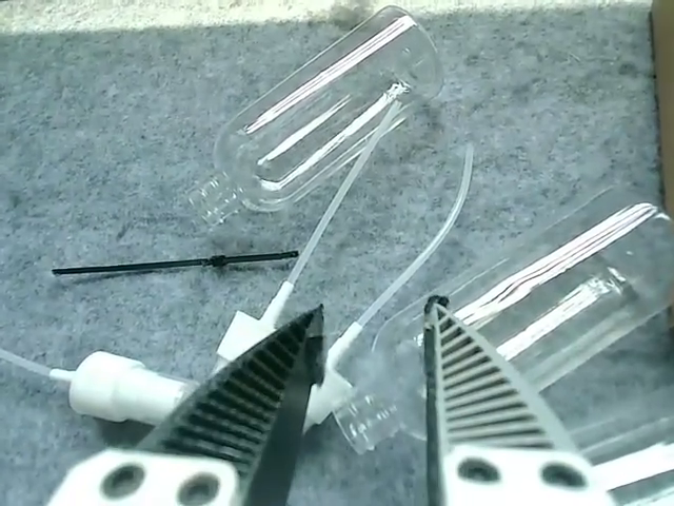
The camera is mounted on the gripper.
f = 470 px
1. Which is nearer in depth, the loose white sprayer near column 105, row 381 or the surface at column 322, row 159?
the loose white sprayer near column 105, row 381
2. Work out how far the surface at column 322, row 159 is from the loose white sprayer near column 105, row 381. (in centimeters)
approx. 12.1 cm
3. In terms of distance from the camera, does the surface at column 93, row 161 exceed the surface at column 272, row 294? (Y/N)
Y
4. If you measured from the camera, how much farther would the surface at column 154, row 133 be than the surface at column 23, row 325 in centimeters?
approx. 3.1 cm
5. Could you check which is nearer to the camera, the surface at column 568, row 192 or the surface at column 157, row 63?
the surface at column 568, row 192
